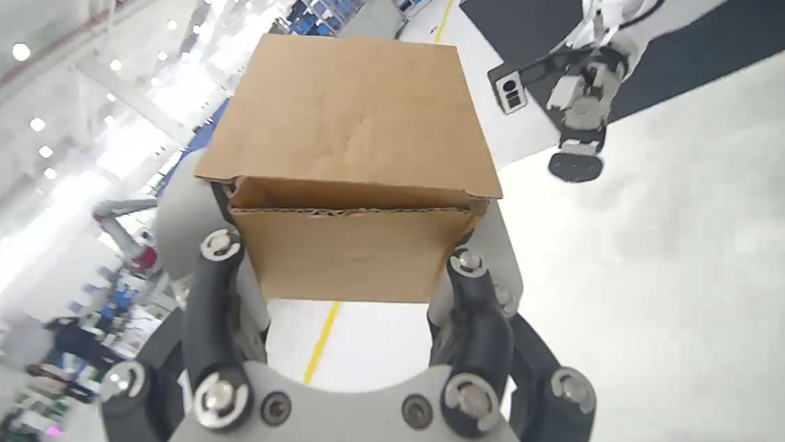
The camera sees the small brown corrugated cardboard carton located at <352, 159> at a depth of 94 mm.
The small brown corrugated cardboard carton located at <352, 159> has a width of 84 mm.
